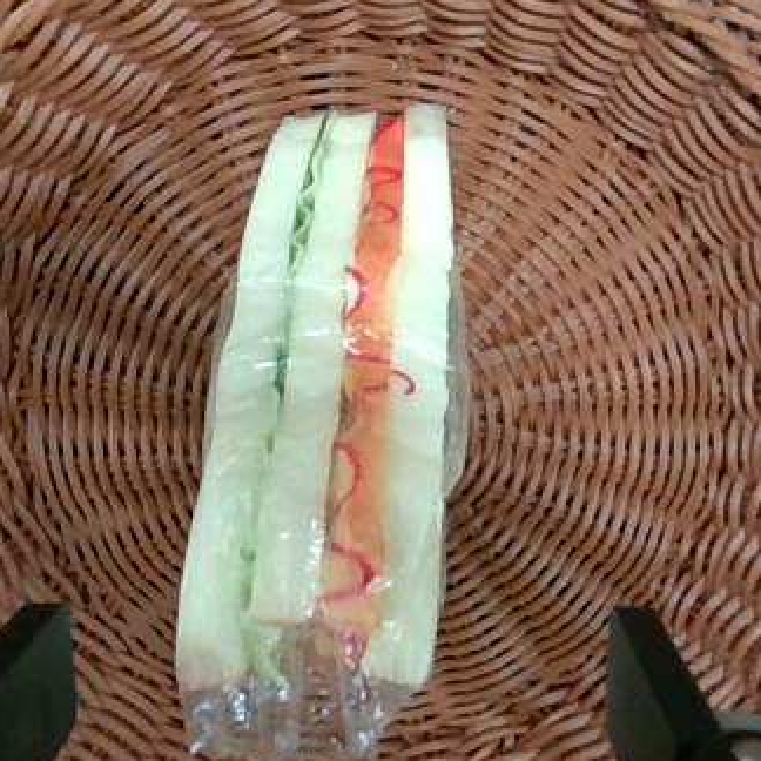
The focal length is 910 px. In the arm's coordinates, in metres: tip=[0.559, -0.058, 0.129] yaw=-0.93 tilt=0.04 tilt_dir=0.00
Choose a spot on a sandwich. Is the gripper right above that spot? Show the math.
Sandwich: pixel (330, 459)
Where the gripper would land: (348, 610)
Offset right in the image: about -0.004 m
Offset up in the image: about 0.023 m
Image right, in the arm's axes = (cos(yaw), sin(yaw)) = (cos(-0.93), sin(-0.93)) = (0.598, -0.802)
Image up, in the arm's axes = (-sin(yaw), cos(yaw)) = (0.802, 0.598)
Move = offset right * image right + offset up * image up = -0.004 * (0.598, -0.802) + 0.023 * (0.802, 0.598) = (0.016, 0.017) m
New position = tip + move = (0.559, -0.058) + (0.016, 0.017) = (0.575, -0.041) m
Length of the move = sqrt(0.016^2 + 0.017^2) = 0.023 m
Lined up (within 0.02 m)? 0.023 >= 0.02, so no
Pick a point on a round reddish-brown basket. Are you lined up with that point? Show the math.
Round reddish-brown basket: pixel (715, 294)
Where the gripper would land: (348, 610)
Offset right in the image: about 0.106 m
Offset up in the image: about 0.045 m
Image right, in the arm's axes = (cos(yaw), sin(yaw)) = (cos(-0.93), sin(-0.93)) = (0.598, -0.802)
Image up, in the arm's axes = (-sin(yaw), cos(yaw)) = (0.802, 0.598)
Move = offset right * image right + offset up * image up = 0.106 * (0.598, -0.802) + 0.045 * (0.802, 0.598) = (0.099, -0.058) m
New position = tip + move = (0.559, -0.058) + (0.099, -0.058) = (0.658, -0.116) m
Length of the move = sqrt(0.099^2 + (-0.058)^2) = 0.115 m
Lined up (within 0.02 m)? 0.115 >= 0.02, so no
